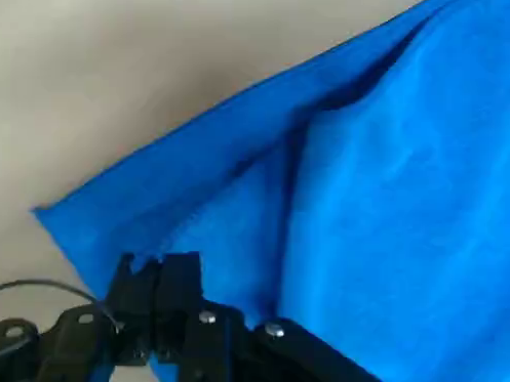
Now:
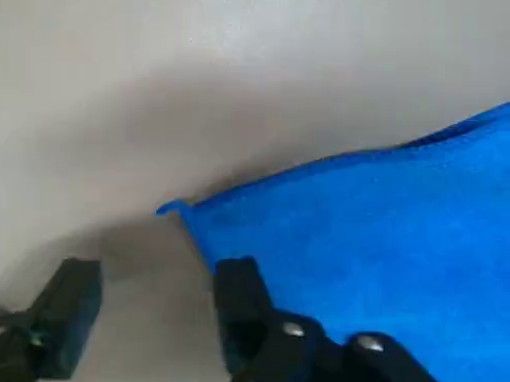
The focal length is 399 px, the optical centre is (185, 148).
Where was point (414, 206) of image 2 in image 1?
[187, 180]
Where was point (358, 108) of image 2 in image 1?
[125, 96]
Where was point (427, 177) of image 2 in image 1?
[195, 154]
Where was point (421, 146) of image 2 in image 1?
[186, 127]
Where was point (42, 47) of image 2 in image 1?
out of view
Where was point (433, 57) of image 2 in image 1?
[185, 44]
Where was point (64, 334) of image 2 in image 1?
on the gripper
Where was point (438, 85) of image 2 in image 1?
[194, 69]
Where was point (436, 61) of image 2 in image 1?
[188, 48]
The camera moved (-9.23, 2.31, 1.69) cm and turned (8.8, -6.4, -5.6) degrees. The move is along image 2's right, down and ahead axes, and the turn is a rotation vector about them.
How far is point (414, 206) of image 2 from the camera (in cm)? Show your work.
In image 1: (187, 180)
Lens distortion: small
Without the rotation = (187, 180) rotated by (-8.8, 6.4, 5.6) degrees = (226, 246)
Parallax in x = 226 - 414 = -188 px
Pixels from centre = 226 - 185 = 41 px
Depth = (focal length × move right - pixels from centre × move ahead) / parallax = (399 × (-9.23) - 41 × 1.69) / (-188) = (-3682.77 - 69.29) / (-188) = -3752.06 / (-188) = 20.0 cm
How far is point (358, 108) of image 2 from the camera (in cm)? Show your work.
In image 1: (125, 96)
Lens distortion: small
Without the rotation = (125, 96) rotated by (-8.8, 6.4, 5.6) degrees = (173, 154)
Parallax in x = 173 - 358 = -185 px
Pixels from centre = 173 - 185 = -12 px
Depth = (focal length × move right - pixels from centre × move ahead) / parallax = (399 × (-9.23) - (-12) × 1.69) / (-185) = (-3682.77 - (-20.28)) / (-185) = -3662.49 / (-185) = 19.8 cm
